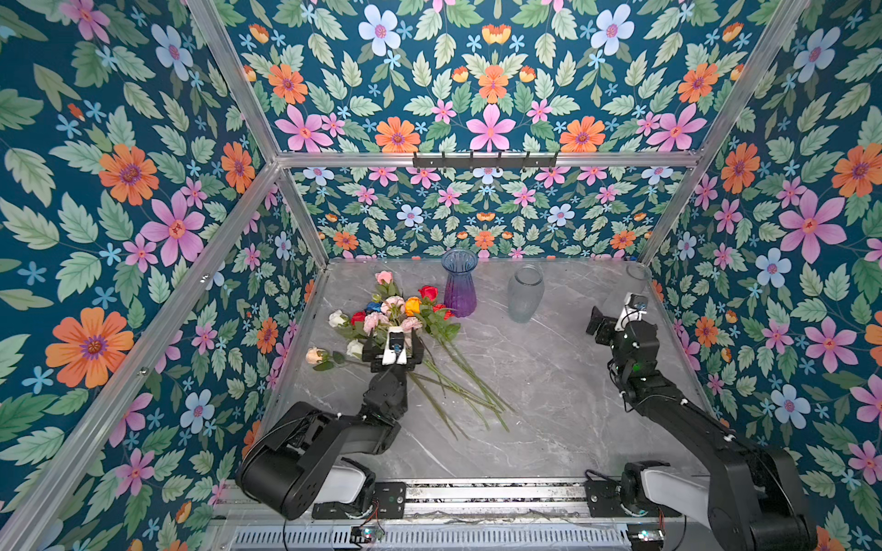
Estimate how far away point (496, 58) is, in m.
0.76
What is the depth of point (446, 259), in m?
0.94
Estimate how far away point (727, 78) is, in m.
0.81
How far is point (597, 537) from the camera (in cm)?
71.2
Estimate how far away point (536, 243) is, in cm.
120.4
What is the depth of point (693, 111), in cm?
86.2
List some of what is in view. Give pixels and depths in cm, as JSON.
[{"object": "aluminium base rail", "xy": [486, 515], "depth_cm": 73.4}, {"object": "aluminium back crossbar", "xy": [489, 161], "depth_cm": 94.3}]
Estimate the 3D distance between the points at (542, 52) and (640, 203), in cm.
56.7
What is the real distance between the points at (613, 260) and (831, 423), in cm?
74.0
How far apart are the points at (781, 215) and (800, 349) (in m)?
0.29
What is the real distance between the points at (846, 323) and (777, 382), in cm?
20.5
